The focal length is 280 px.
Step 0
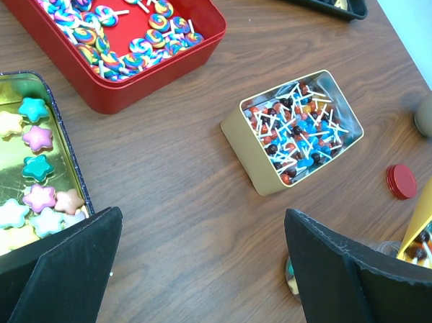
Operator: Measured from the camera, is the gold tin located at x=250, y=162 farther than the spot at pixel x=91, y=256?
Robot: Yes
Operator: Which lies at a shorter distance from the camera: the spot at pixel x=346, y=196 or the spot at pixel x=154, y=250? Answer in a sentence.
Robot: The spot at pixel x=154, y=250 is nearer.
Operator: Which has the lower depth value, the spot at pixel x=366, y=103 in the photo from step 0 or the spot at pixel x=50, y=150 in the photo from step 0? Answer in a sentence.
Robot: The spot at pixel x=50, y=150 in the photo from step 0 is the nearer one.
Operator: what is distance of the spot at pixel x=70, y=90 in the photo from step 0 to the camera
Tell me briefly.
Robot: About 29.5cm.
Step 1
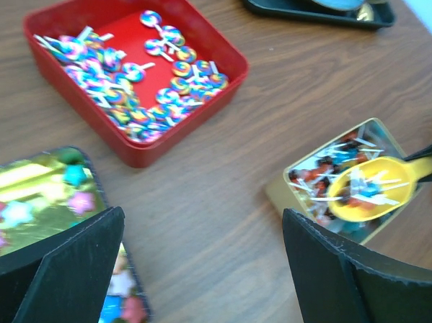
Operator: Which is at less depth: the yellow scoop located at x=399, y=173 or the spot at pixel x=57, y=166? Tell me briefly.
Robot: The spot at pixel x=57, y=166, by the look of it.
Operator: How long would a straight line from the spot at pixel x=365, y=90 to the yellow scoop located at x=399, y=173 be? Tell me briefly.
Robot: Looks like 21.7cm.
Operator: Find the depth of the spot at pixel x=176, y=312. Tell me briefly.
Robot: Maybe 27.2cm.
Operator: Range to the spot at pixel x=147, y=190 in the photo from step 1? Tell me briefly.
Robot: Around 30.9cm.
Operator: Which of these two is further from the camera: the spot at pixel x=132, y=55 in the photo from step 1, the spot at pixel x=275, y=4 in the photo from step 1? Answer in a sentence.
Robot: The spot at pixel x=275, y=4 in the photo from step 1 is the farther one.
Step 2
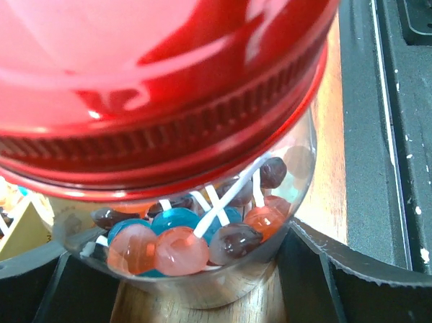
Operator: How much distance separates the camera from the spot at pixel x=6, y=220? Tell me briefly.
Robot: 15.2cm, roughly.
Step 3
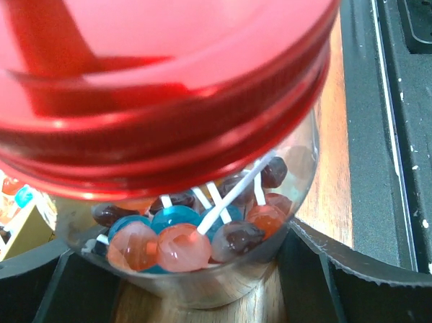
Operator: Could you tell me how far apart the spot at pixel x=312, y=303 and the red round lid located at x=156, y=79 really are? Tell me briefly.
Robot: About 8.2cm apart.
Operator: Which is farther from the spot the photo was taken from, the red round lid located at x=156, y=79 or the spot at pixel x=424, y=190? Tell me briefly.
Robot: The spot at pixel x=424, y=190, by depth.
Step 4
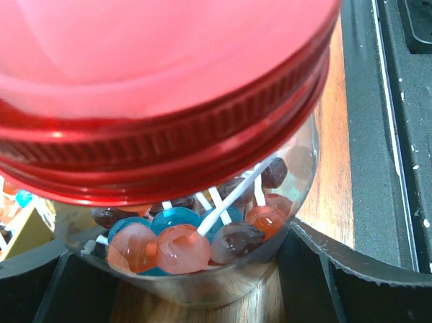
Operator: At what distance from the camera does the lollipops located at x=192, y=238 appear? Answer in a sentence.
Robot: That's 6.9cm.
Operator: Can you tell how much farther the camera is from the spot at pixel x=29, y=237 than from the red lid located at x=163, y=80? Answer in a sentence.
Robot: The gap is 6.9cm.
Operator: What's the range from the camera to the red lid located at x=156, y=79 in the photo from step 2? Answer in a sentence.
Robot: It's about 4.1cm away.
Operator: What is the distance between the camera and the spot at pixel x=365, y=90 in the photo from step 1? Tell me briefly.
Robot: Estimated at 48.8cm.
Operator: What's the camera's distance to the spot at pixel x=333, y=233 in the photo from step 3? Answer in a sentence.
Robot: The camera is 14.7cm from the spot at pixel x=333, y=233 in the photo from step 3.
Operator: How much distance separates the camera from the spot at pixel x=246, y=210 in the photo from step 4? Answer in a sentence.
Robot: The depth is 7.1cm.
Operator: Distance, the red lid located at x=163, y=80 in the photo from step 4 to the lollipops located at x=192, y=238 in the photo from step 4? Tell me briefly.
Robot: Approximately 4.1cm.
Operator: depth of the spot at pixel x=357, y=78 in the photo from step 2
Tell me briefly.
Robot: 21.3cm, roughly.
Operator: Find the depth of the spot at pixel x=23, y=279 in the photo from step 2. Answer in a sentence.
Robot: The depth is 6.3cm.
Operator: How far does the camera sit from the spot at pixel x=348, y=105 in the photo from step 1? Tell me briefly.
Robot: About 45.9cm from the camera.
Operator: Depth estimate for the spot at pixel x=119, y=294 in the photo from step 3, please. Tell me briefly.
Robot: About 13.8cm from the camera.
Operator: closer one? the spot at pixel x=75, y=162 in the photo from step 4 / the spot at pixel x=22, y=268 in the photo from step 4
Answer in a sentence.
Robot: I'd say the spot at pixel x=75, y=162 in the photo from step 4.
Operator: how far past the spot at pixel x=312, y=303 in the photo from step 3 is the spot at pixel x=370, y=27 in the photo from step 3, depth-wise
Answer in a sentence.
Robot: That's about 16.5cm.
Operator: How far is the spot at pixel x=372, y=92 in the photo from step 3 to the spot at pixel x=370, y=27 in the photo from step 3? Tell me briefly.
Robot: 8.6cm or so.
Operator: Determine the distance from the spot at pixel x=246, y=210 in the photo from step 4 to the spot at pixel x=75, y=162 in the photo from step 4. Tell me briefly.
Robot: Around 4.2cm.
